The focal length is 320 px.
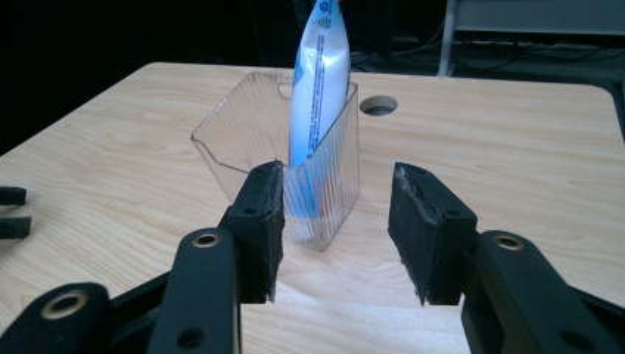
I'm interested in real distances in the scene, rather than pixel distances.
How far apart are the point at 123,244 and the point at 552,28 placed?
5.398 ft

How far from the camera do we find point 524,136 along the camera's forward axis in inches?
13.17

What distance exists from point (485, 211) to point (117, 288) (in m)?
0.34

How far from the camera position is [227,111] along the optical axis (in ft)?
0.92

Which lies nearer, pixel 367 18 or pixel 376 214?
pixel 376 214

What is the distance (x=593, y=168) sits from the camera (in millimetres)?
289

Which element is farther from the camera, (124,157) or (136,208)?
(124,157)

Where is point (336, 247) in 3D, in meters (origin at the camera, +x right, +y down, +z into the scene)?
(0.022, 0.061, 0.279)

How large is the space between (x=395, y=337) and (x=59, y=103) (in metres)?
1.21

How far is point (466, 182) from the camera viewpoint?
0.30 metres

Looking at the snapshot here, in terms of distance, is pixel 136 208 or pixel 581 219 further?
pixel 136 208

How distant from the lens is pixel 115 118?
1.767 ft

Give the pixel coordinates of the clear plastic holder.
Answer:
(325, 189)

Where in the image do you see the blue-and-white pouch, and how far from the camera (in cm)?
[317,81], 23.3 cm

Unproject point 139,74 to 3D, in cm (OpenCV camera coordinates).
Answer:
(-36.0, -21.3, 66.4)

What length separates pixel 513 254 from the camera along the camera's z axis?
6.5 cm

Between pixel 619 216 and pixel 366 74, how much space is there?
0.34 m

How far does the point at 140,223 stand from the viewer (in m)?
0.35

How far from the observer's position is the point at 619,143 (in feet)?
1.00
